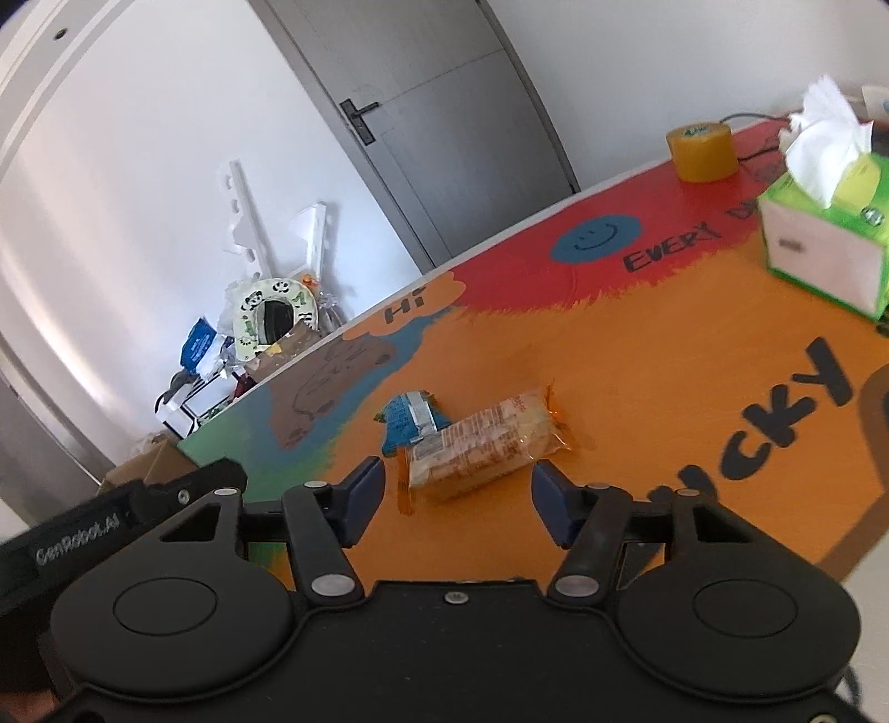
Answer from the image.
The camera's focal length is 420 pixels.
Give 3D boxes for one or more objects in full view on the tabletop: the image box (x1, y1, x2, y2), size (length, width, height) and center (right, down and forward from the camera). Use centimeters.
1. clear plastic snack package: [399, 387, 572, 511], [9.7, 3.3, 2.7], [2.1, 5.3, 22.7] cm

